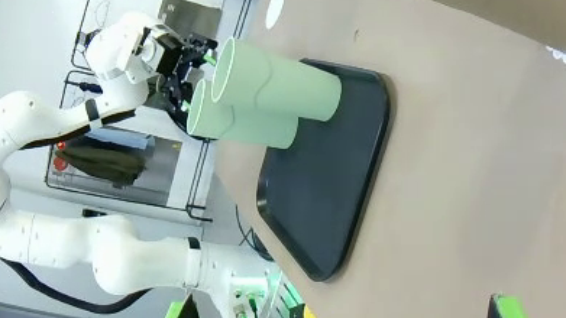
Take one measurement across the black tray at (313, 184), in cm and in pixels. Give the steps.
Actual size ~ 26.4 cm
Edges: (292, 253), (351, 67)
Size in the image = sqrt((351 - 292)**2 + (253 - 67)**2) = 195 px
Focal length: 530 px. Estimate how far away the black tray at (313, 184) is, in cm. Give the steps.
Distance = focal length * actual size / size in the image = 530 * 26.4 / 195 = 71.8 cm
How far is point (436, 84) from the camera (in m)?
0.513
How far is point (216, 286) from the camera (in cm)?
109.8
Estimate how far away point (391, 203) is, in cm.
54.5
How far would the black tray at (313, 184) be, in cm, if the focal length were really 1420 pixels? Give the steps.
Distance = focal length * actual size / size in the image = 1420 * 26.4 / 195 = 192.2 cm
